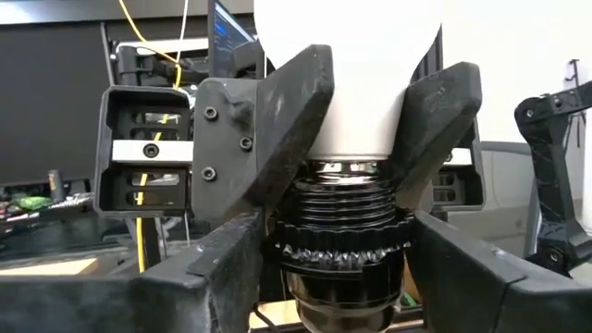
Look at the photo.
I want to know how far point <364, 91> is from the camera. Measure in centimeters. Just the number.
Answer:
9.1
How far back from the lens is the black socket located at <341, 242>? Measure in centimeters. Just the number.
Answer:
8.5
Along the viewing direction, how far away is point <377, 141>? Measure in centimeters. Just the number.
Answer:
9.3
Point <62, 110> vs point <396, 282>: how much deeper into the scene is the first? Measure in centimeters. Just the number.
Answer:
232.5
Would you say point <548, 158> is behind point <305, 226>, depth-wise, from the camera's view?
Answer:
yes
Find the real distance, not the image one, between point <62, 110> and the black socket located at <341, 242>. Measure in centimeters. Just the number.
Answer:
307.7
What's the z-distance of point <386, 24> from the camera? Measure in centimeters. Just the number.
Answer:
9.0
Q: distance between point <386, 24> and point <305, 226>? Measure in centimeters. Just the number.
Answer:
6.6
